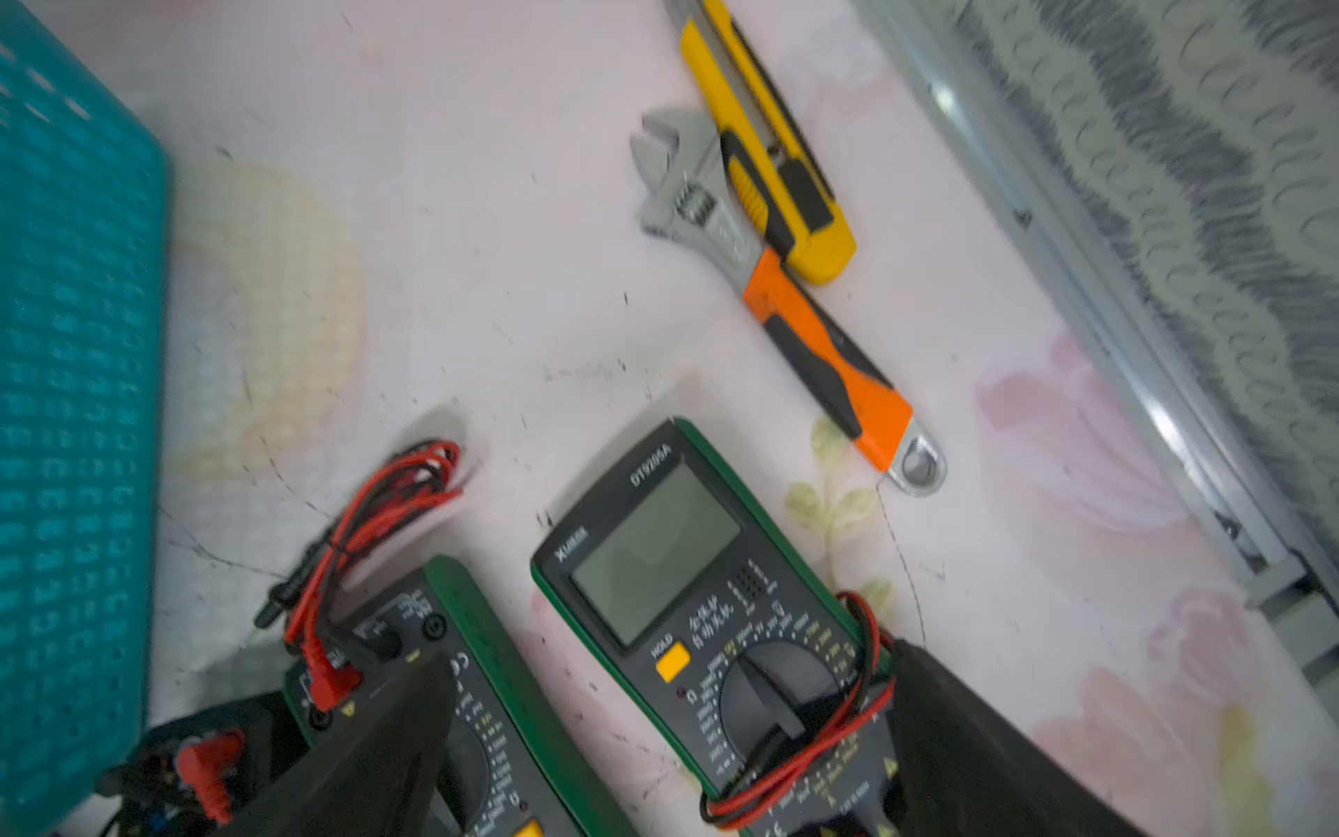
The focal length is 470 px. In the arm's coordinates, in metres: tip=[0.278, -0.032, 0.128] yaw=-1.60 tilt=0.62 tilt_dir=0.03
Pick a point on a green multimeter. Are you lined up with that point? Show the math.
Green multimeter: pixel (653, 558)
Going straight down, the gripper lands at: (675, 582)
Error right in the picture ≈ -0.008 m
Error up in the picture ≈ 0.009 m
Picture right, in the arm's axes = (cos(yaw), sin(yaw)) = (cos(-1.60), sin(-1.60)) = (-0.029, -1.000)
Picture up, in the arm's axes = (-sin(yaw), cos(yaw)) = (1.000, -0.029)
Move = error right × picture right + error up × picture up = -0.008 × (-0.029, -1.000) + 0.009 × (1.000, -0.029) = (0.009, 0.008) m
New position = tip + move = (0.278, -0.032) + (0.009, 0.008) = (0.287, -0.024) m
Distance to move = √(0.009² + 0.008²) = 0.012 m
Lined up (within 0.02 m)? 0.012 < 0.02, so yes
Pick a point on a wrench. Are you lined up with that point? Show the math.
Wrench: pixel (797, 305)
Going straight down, the gripper lands at: (675, 582)
Error right in the picture ≈ 0.052 m
Error up in the picture ≈ 0.108 m
Picture right, in the arm's axes = (cos(yaw), sin(yaw)) = (cos(-1.60), sin(-1.60)) = (-0.029, -1.000)
Picture up, in the arm's axes = (-sin(yaw), cos(yaw)) = (1.000, -0.029)
Move = error right × picture right + error up × picture up = 0.052 × (-0.029, -1.000) + 0.108 × (1.000, -0.029) = (0.106, -0.055) m
New position = tip + move = (0.278, -0.032) + (0.106, -0.055) = (0.384, -0.087) m
Distance to move = √(0.106² + (-0.055)²) = 0.119 m
Lined up (within 0.02 m)? 0.119 ≥ 0.02, so no
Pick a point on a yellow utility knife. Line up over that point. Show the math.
Yellow utility knife: pixel (768, 144)
Going straight down, the gripper lands at: (675, 582)
Error right in the picture ≈ 0.042 m
Error up in the picture ≈ 0.177 m
Picture right, in the arm's axes = (cos(yaw), sin(yaw)) = (cos(-1.60), sin(-1.60)) = (-0.029, -1.000)
Picture up, in the arm's axes = (-sin(yaw), cos(yaw)) = (1.000, -0.029)
Move = error right × picture right + error up × picture up = 0.042 × (-0.029, -1.000) + 0.177 × (1.000, -0.029) = (0.176, -0.047) m
New position = tip + move = (0.278, -0.032) + (0.176, -0.047) = (0.454, -0.079) m
Distance to move = √(0.176² + (-0.047)²) = 0.182 m
Lined up before the move (within 0.02 m)? 0.182 ≥ 0.02, so no
